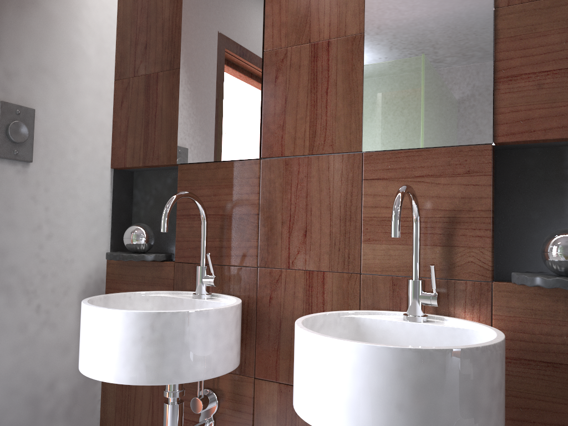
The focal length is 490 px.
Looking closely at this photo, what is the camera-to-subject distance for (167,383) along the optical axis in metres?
1.12

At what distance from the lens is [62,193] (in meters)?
1.58

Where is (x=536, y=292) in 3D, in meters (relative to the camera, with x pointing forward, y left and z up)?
(1.08, -0.55, -0.17)

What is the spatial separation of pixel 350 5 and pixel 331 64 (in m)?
0.16

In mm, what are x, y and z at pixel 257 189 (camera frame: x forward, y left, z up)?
(1444, 77, 69)

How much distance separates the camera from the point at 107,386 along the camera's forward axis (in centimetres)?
170

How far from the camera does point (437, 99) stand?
3.93 feet

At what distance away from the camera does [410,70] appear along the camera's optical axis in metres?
1.24

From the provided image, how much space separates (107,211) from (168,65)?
55 cm

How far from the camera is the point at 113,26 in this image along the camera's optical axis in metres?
1.77

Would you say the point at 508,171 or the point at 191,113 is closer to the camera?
the point at 508,171

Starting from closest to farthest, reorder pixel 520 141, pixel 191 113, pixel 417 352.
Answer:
pixel 417 352, pixel 520 141, pixel 191 113

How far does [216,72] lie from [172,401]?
0.97m

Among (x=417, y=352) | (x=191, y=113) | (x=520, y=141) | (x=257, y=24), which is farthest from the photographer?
(x=191, y=113)

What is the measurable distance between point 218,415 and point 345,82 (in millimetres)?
1029

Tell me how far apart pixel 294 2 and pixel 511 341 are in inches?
41.8

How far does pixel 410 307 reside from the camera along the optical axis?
1.14 m

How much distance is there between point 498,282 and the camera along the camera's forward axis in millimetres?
1117

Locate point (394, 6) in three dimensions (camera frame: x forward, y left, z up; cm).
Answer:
(127, -28, 53)

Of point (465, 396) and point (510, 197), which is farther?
point (510, 197)

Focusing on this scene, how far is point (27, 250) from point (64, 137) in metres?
0.38

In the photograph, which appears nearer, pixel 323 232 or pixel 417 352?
pixel 417 352

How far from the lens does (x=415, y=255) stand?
115 cm
